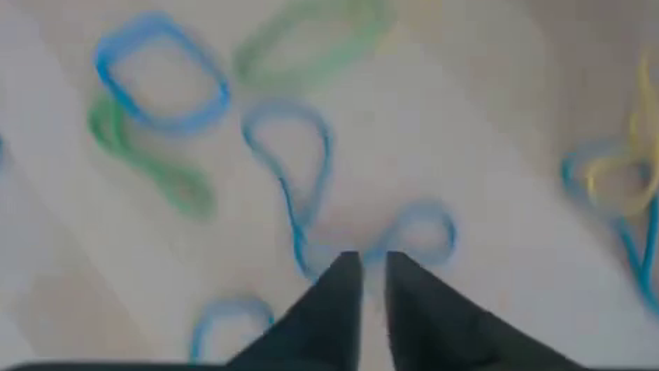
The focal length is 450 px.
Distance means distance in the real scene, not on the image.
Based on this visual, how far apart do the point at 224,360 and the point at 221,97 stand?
0.408ft

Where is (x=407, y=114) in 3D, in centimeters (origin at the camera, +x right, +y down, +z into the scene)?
(3.7, -3.3, 21.5)

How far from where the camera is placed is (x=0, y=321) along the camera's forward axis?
216 millimetres

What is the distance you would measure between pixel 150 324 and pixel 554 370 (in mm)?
194

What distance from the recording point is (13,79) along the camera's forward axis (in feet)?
0.760

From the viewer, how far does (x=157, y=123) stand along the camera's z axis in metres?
0.223

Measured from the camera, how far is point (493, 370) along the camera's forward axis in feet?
0.185

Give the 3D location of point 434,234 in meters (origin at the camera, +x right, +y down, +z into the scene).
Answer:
(0.048, 0.022, 0.206)

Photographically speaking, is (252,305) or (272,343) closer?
(272,343)

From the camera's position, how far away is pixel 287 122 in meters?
0.218

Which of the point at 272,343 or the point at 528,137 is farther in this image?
the point at 528,137

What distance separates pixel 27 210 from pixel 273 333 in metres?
0.210

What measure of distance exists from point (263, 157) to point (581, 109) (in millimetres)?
148

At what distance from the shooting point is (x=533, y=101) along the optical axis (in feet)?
0.692

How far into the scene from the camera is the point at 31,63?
9.13 inches

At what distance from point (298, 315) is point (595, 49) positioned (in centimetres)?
20.8

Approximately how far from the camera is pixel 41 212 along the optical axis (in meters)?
0.221

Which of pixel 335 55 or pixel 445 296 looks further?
pixel 335 55

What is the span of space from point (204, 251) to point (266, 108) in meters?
0.074

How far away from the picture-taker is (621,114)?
0.207 meters

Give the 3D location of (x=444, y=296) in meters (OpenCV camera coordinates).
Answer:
(0.021, 0.020, 0.081)
